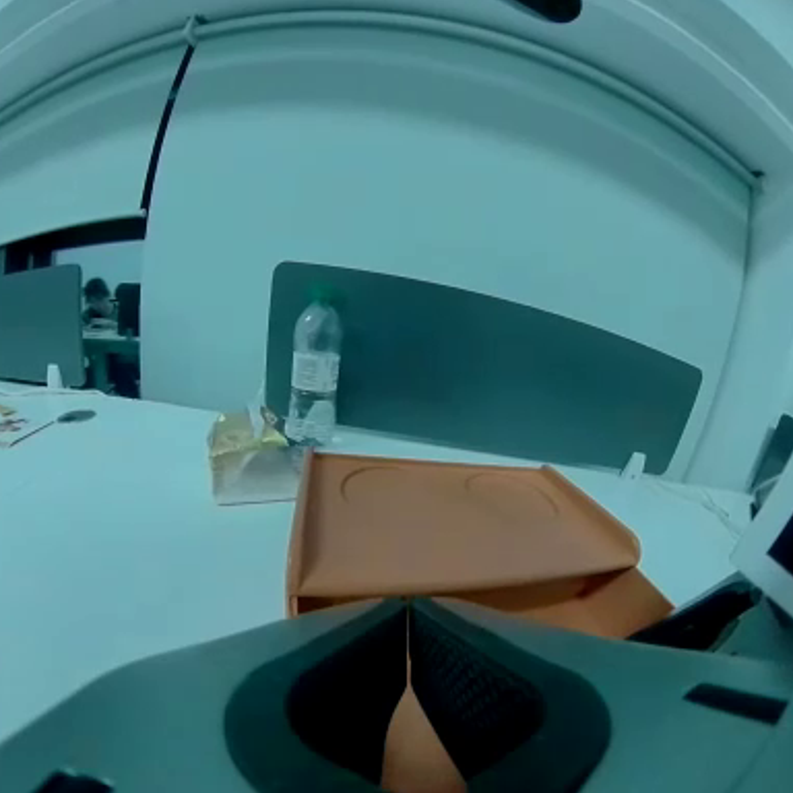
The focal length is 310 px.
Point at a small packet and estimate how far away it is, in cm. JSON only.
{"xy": [248, 465], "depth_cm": 29.3}
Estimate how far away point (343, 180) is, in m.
0.596
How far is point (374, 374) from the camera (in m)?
0.488
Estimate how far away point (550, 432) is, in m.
0.537
